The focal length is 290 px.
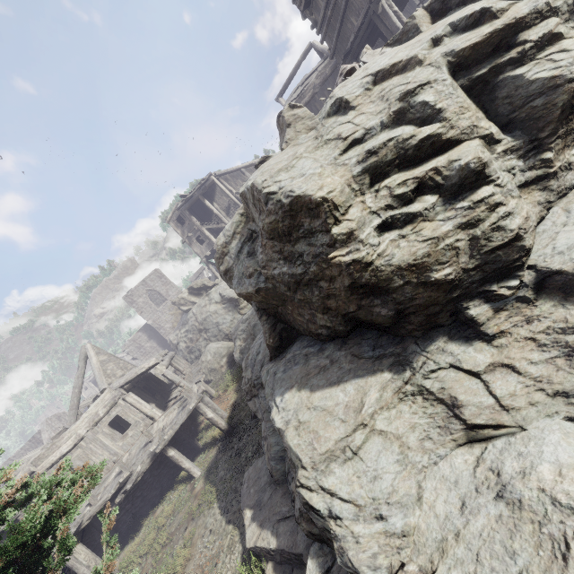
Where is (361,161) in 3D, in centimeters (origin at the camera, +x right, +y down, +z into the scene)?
(114, -190, 435)

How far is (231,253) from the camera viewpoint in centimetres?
710

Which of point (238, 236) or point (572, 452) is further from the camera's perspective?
point (238, 236)

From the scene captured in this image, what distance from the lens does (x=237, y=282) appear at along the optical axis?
6.73 m

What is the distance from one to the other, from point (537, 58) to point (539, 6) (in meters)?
0.66

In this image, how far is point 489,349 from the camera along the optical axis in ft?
13.5

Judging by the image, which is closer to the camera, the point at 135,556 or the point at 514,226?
the point at 514,226

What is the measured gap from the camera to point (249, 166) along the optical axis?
30.4 m

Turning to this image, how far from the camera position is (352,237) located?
162 inches

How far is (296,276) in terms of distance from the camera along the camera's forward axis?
508 centimetres

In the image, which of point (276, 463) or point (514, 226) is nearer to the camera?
point (514, 226)

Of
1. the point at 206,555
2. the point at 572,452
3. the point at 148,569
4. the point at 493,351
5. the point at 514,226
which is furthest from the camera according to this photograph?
the point at 148,569

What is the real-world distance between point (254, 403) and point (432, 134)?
8.99 meters

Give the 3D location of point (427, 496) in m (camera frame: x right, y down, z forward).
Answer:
(1.85, 2.77, 3.79)

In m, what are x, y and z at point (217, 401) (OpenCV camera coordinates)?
(-4.65, 7.65, 19.20)

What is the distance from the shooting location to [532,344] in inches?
152

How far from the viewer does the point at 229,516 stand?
930 centimetres

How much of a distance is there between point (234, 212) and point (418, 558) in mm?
31244

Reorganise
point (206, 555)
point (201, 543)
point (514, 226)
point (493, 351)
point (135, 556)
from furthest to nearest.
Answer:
point (135, 556) > point (201, 543) > point (206, 555) > point (493, 351) > point (514, 226)

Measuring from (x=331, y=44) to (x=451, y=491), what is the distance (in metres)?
17.9

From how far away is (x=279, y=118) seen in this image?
19.9 ft

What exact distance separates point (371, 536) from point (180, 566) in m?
8.73

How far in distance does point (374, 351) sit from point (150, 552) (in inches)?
515
